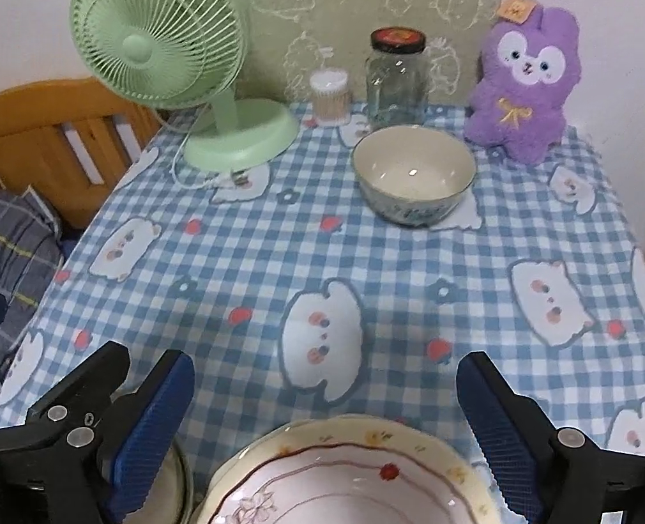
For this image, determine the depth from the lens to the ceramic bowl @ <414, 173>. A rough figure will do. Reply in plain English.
17 in.
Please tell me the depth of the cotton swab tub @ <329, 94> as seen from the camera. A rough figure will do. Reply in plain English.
I'd say 20 in.
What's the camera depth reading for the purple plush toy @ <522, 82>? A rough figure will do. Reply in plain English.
The depth is 16 in.
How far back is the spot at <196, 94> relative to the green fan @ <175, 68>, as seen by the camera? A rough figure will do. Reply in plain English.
It's 2 in deeper.
